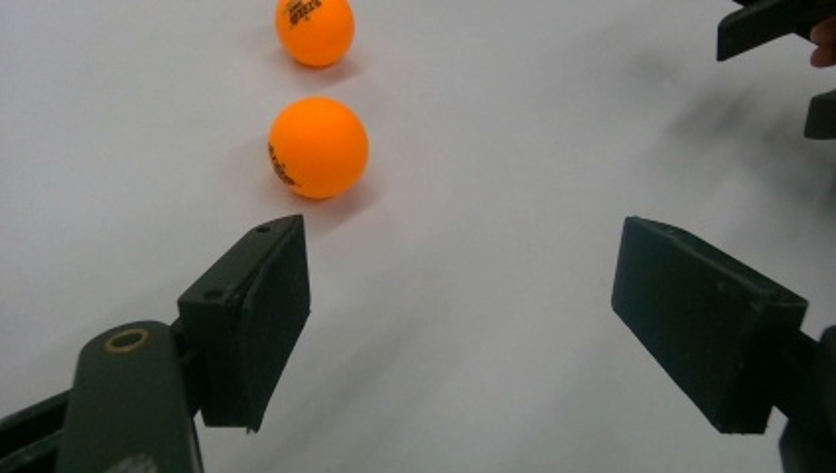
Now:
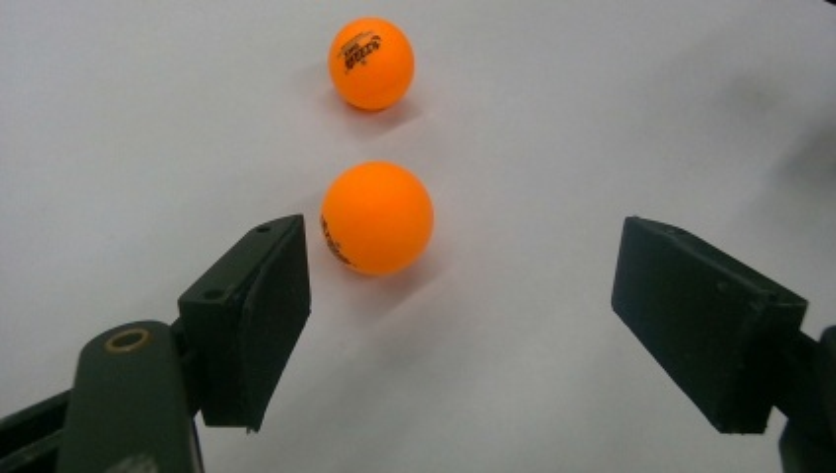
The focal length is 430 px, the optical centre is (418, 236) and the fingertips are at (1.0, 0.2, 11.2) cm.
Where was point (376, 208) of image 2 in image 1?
[317, 133]
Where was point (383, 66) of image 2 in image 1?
[325, 22]
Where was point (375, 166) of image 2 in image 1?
[317, 101]
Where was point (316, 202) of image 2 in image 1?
[265, 133]
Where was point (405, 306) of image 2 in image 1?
[346, 228]
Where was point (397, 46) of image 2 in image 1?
[337, 4]
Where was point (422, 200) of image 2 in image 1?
[359, 130]
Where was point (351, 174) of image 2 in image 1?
[296, 106]
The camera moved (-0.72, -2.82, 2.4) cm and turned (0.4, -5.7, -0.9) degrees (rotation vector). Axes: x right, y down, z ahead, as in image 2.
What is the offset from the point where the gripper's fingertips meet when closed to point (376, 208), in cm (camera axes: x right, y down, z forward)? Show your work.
Match in image 1: (317, 133)
Lens distortion: small
Without the rotation = (317, 133) rotated by (-0.4, 5.7, 0.9) degrees = (363, 137)
Shift in y = 137 − 208 = -71 px
Pixels from centre = 137 − 236 = -99 px
Depth = (focal length × move down − pixels from centre × move ahead) ÷ shift = (430 × (-2.82) − (-99) × 2.4) ÷ (-71) = (-1212.6 − (-237.6)) ÷ (-71) = -975 ÷ (-71) = 13.7 cm
Right of the camera = (x − centre x) × depth ÷ focal length = (376 − 418) × 13.7 ÷ 430 = -1.3 cm
Down from the camera = (y − centre y) × depth ÷ focal length = (208 − 236) × 13.7 ÷ 430 = -0.9 cm
Offset = (right, down, depth) − fingertips = (-1.3, -0.9, 13.7) − (1.0, 0.2, 11.2) = (-2.3, -1.1, 2.5) cm
Between the fingers? no
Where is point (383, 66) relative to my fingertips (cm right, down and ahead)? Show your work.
Match in image 1: (325, 22)
Lens distortion: small
Without the rotation = (325, 22) rotated by (-0.4, 5.7, 0.9) degrees = (372, 28)
Shift in y = 28 − 66 = -38 px
Pixels from centre = 28 − 236 = -208 px
Depth = (focal length × move down − pixels from centre × move ahead) ÷ shift = (430 × (-2.82) − (-208) × 2.4) ÷ (-38) = (-1212.6 − (-499.2)) ÷ (-38) = -713.4 ÷ (-38) = 18.8 cm
Right of the camera = (x − centre x) × depth ÷ focal length = (383 − 418) × 18.8 ÷ 430 = -1.5 cm
Down from the camera = (y − centre y) × depth ÷ focal length = (66 − 236) × 18.8 ÷ 430 = -7.4 cm
Offset = (right, down, depth) − fingertips = (-1.5, -7.4, 18.8) − (1.0, 0.2, 11.2) = (-2.5, -7.6, 7.6) cm
Between the fingers? no
